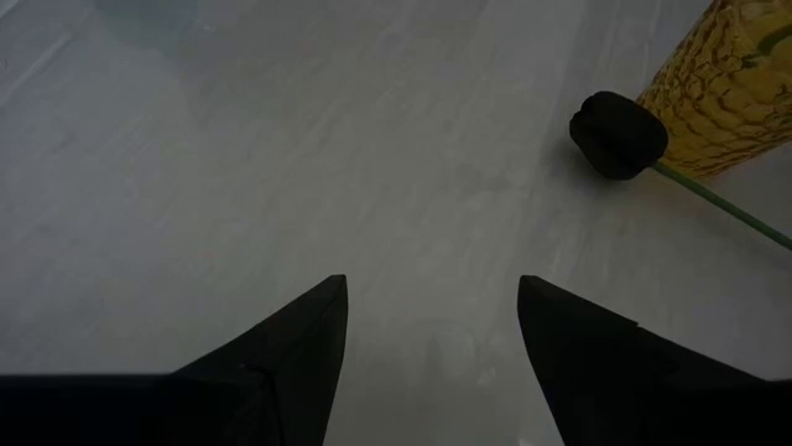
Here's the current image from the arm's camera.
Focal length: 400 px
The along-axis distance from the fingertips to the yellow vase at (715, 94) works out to 3.2 in.
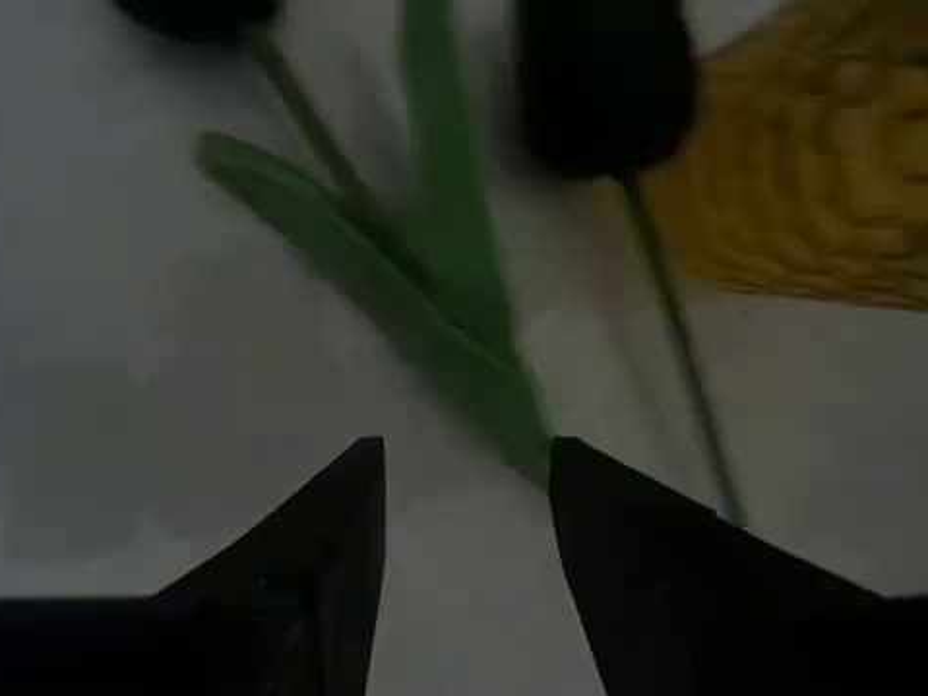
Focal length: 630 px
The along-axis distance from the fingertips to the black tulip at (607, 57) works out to 1.0 in.
